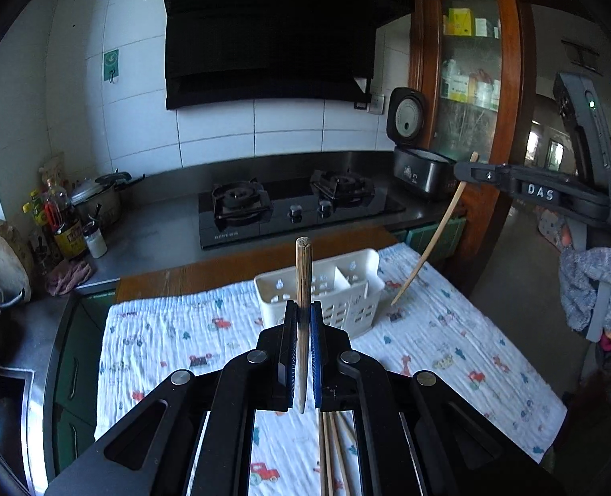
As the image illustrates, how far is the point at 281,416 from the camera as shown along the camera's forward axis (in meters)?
0.295

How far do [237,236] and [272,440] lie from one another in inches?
22.35

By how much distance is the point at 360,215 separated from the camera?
85.6cm

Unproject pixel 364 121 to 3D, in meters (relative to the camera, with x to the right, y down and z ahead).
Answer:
(0.308, -0.657, 1.138)

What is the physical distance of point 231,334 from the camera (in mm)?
418

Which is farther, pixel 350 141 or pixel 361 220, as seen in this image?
pixel 350 141

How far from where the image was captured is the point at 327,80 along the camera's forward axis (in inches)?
35.50

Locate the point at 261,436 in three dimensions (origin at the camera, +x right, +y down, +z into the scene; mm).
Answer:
(-60, 263, 266)

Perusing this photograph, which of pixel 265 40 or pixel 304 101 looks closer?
pixel 265 40

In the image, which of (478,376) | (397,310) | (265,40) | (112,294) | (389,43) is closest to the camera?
(478,376)

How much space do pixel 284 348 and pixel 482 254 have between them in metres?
1.356

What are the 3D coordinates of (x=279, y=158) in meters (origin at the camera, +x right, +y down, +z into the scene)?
(-0.118, -0.407, 1.069)

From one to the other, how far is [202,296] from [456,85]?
1.411 m

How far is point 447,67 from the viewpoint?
0.864m

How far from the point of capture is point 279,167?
1.092 m

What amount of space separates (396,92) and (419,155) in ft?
1.045

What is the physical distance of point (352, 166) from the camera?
1.231 m

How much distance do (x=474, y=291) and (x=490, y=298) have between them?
16.4 cm

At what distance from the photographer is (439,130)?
42.78 inches

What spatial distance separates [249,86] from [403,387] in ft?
3.420

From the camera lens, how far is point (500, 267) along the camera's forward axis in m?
1.288

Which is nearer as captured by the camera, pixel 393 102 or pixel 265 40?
pixel 265 40

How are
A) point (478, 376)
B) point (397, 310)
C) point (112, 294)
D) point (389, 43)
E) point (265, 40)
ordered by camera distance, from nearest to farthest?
1. point (478, 376)
2. point (397, 310)
3. point (112, 294)
4. point (265, 40)
5. point (389, 43)
